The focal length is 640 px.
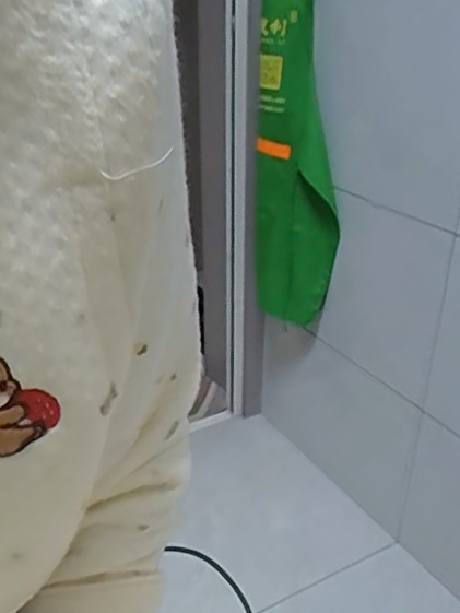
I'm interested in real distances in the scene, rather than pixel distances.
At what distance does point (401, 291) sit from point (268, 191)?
1.280ft

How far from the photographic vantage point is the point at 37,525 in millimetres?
215

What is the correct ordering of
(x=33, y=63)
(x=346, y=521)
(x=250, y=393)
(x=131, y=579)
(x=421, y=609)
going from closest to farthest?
1. (x=33, y=63)
2. (x=131, y=579)
3. (x=421, y=609)
4. (x=346, y=521)
5. (x=250, y=393)

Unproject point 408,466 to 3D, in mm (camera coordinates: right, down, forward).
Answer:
(416, 373, 1486)

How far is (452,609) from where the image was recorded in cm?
138.7

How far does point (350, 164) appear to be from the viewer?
1415 millimetres

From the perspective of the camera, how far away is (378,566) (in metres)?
1.491

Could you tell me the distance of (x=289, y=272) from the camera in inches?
61.43

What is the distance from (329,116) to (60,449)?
134.4 cm

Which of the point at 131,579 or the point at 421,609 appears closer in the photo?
the point at 131,579

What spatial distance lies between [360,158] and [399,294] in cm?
30.1

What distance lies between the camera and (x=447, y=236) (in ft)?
3.976

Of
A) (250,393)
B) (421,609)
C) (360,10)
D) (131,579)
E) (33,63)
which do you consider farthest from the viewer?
(250,393)

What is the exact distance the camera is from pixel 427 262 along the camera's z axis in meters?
1.280

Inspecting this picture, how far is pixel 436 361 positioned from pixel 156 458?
1.108 metres

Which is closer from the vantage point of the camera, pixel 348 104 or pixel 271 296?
pixel 348 104

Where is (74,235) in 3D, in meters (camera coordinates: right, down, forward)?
(-0.047, -0.021, 0.196)

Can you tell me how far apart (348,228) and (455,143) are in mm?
315

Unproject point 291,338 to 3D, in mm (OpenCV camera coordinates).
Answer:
(168, 88, 1764)

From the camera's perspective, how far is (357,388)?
5.113 ft

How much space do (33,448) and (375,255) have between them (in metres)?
1.277

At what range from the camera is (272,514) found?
1710 mm

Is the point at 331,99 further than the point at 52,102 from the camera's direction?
Yes
